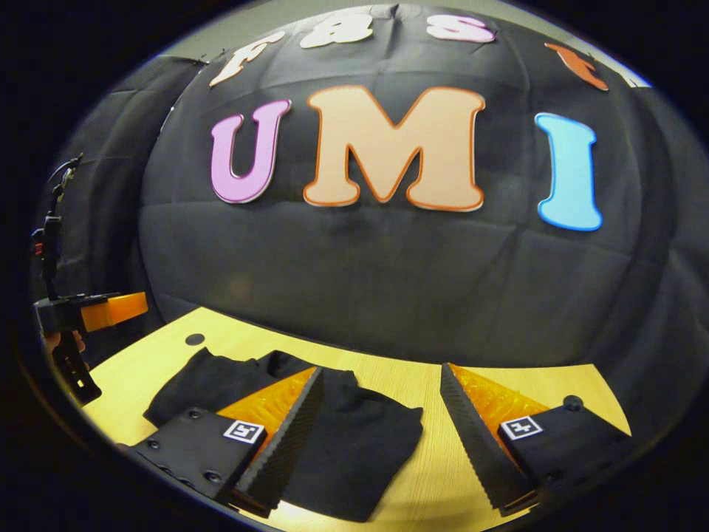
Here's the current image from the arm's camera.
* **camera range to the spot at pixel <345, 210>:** 48.0 centimetres.
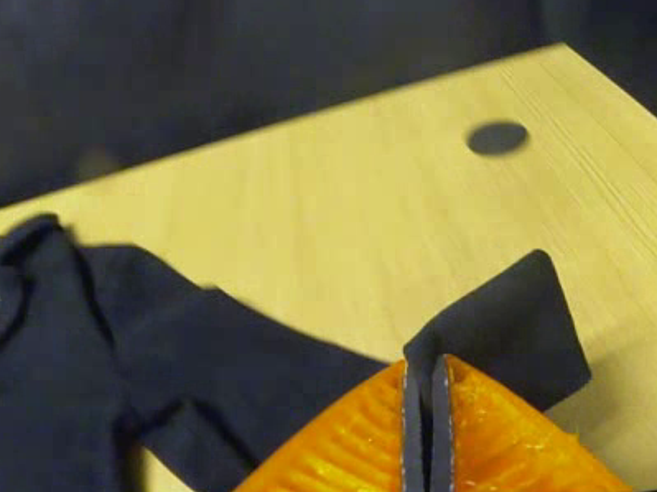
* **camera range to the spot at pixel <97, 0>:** 50.0 centimetres.
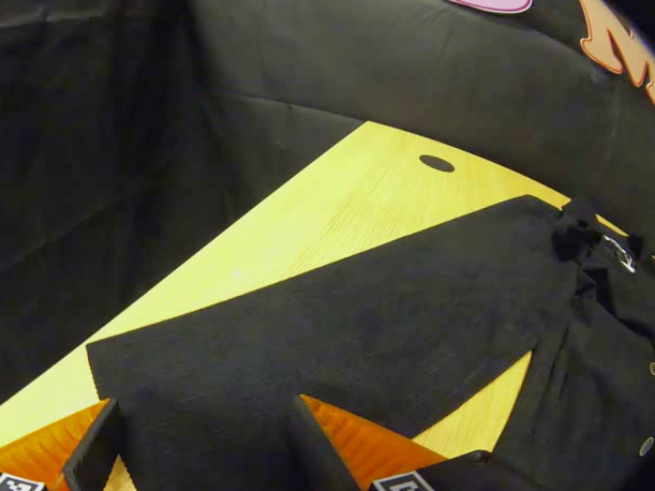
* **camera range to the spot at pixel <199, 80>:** 60.4 centimetres.
